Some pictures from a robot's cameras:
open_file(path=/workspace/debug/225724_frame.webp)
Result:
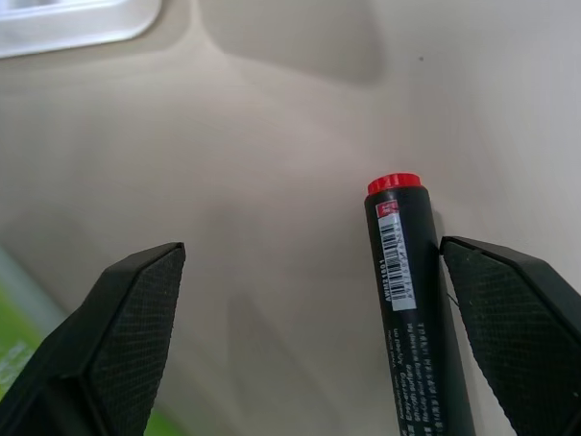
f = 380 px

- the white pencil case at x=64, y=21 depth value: 13.2 cm
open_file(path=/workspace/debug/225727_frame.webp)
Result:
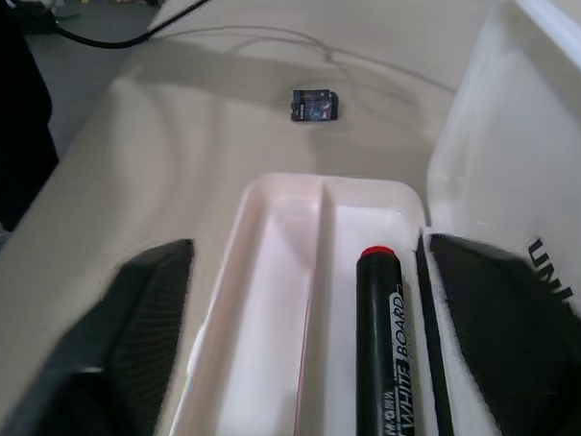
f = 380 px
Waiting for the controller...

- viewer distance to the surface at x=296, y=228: 17.8 cm
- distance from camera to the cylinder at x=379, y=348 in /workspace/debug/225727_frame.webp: 12.7 cm
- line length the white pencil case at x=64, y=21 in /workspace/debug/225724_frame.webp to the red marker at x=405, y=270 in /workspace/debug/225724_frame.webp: 14.3 cm
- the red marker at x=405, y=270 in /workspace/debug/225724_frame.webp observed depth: 10.4 cm
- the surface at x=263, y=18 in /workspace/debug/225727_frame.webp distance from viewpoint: 33.5 cm
